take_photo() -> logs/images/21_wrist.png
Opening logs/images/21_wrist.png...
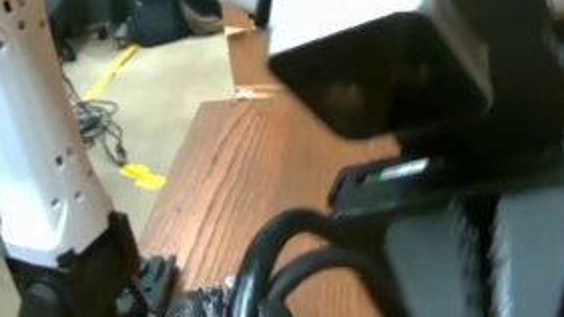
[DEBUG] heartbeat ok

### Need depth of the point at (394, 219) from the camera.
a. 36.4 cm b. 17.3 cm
b. 17.3 cm

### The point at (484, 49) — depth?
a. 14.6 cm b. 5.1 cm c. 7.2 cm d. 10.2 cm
a. 14.6 cm

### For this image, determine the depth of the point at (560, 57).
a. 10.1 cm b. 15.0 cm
b. 15.0 cm

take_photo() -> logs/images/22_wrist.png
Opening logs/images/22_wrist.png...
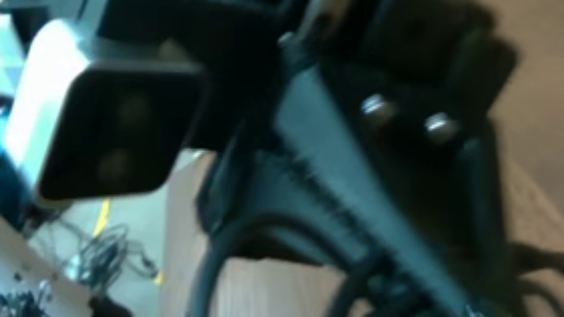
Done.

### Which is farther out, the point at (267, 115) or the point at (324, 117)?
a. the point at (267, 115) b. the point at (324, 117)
a. the point at (267, 115)

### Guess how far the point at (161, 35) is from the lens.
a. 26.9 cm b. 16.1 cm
b. 16.1 cm

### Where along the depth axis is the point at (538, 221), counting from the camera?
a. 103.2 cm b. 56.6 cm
b. 56.6 cm

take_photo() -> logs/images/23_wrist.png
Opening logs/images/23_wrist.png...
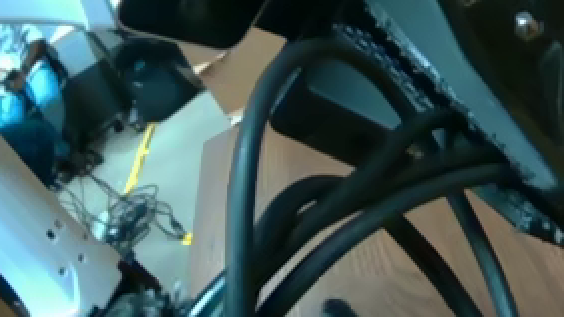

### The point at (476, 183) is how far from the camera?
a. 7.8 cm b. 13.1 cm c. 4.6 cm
b. 13.1 cm

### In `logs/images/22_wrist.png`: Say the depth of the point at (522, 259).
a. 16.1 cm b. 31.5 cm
a. 16.1 cm

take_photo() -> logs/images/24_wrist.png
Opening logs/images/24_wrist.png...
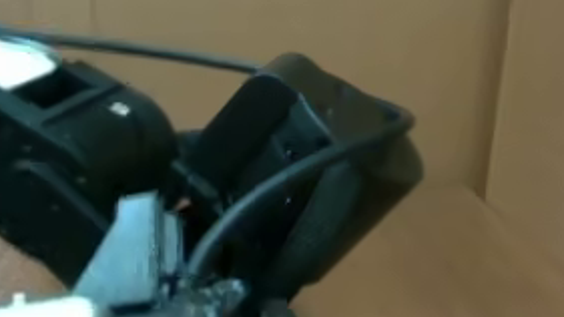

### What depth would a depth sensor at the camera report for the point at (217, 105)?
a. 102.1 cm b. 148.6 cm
a. 102.1 cm

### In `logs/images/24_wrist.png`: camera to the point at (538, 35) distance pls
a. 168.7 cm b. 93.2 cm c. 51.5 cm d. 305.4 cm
b. 93.2 cm

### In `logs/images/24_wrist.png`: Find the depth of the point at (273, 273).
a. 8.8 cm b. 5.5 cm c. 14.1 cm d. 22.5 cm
d. 22.5 cm

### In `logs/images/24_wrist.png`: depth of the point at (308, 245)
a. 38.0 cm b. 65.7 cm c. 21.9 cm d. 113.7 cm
c. 21.9 cm

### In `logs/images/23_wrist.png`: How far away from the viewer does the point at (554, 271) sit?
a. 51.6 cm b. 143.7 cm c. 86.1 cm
a. 51.6 cm

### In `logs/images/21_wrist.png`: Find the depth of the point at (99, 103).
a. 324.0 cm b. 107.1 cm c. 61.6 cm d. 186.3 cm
a. 324.0 cm

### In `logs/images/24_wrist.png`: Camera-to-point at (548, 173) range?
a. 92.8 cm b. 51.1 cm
a. 92.8 cm

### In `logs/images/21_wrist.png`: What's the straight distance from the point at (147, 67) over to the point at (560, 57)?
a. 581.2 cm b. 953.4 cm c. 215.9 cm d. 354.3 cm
d. 354.3 cm

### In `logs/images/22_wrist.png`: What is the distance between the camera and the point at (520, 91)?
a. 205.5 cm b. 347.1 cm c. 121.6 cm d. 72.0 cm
d. 72.0 cm

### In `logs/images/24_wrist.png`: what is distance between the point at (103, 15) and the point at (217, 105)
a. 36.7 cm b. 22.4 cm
b. 22.4 cm

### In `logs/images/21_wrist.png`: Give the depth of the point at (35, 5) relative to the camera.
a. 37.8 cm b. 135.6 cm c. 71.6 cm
a. 37.8 cm

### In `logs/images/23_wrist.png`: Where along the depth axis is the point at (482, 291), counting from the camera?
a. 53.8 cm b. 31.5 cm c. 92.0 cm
a. 53.8 cm

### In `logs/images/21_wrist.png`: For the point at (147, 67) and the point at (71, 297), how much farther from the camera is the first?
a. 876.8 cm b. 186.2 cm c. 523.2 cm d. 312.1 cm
d. 312.1 cm

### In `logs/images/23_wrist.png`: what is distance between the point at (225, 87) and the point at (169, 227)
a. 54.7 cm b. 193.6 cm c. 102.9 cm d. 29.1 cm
b. 193.6 cm

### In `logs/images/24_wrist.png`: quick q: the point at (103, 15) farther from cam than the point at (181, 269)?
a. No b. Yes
b. Yes

